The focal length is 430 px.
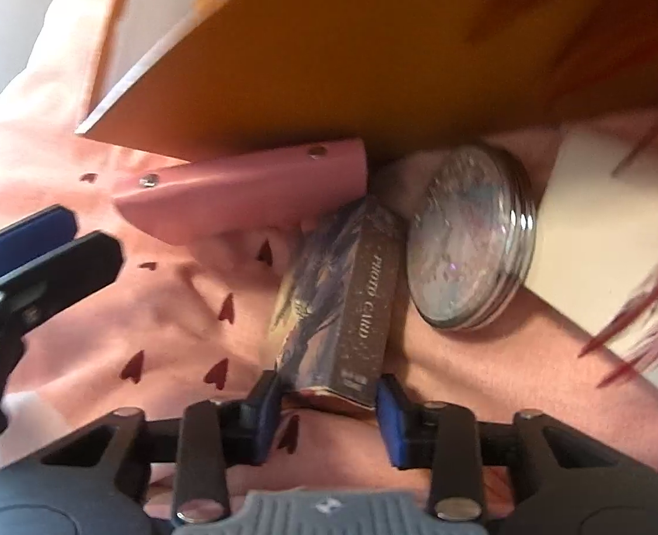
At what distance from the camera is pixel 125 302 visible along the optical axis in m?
0.174

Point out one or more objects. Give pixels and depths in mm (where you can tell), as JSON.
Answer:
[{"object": "pink glasses case", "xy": [245, 191]}, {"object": "round glitter compact", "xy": [473, 238], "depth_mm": 141}]

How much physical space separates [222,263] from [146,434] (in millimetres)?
135

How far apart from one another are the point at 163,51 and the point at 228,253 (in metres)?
0.121

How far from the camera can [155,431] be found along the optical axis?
85 mm

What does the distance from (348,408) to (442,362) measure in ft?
0.128

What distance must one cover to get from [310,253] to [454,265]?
6.5 cm

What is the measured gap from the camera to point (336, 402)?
0.470 ft

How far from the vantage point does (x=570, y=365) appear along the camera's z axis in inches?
4.83

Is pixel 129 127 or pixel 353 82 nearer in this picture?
pixel 353 82

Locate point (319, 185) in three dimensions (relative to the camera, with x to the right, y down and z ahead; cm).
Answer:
(-0.4, -3.1, 16.3)

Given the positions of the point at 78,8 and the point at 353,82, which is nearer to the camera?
the point at 353,82

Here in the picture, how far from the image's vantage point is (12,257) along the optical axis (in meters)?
0.131

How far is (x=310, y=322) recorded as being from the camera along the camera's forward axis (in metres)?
0.161

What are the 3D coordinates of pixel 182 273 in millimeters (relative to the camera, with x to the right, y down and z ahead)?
(-69, 3, 198)

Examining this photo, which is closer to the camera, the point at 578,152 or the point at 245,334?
the point at 578,152

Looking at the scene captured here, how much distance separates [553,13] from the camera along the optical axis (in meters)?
0.084

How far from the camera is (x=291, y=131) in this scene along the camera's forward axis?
0.538 ft
